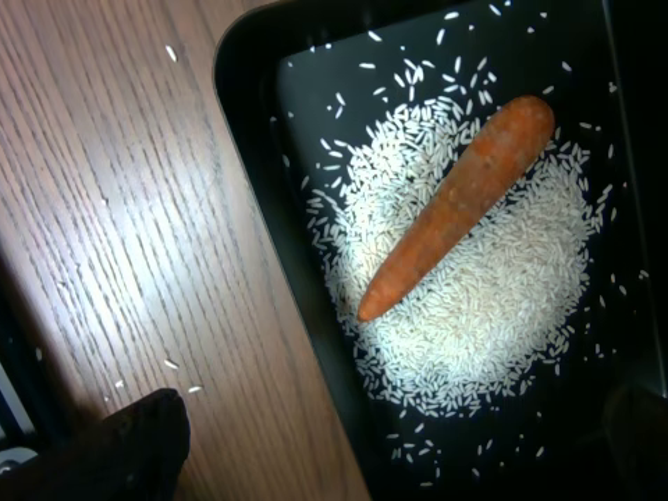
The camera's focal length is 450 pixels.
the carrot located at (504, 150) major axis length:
5.1 inches
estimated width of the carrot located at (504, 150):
0.9 inches
